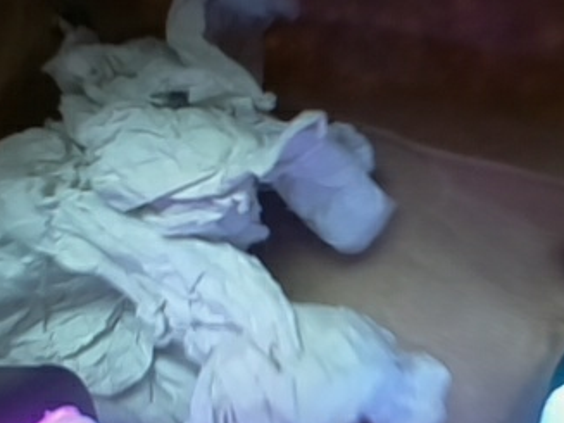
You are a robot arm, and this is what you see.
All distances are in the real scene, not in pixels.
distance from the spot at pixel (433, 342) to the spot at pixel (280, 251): 2.7 centimetres
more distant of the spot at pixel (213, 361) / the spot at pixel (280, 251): The spot at pixel (280, 251)
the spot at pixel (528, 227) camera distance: 8.6 centimetres
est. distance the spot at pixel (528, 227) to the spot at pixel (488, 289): 1.2 centimetres
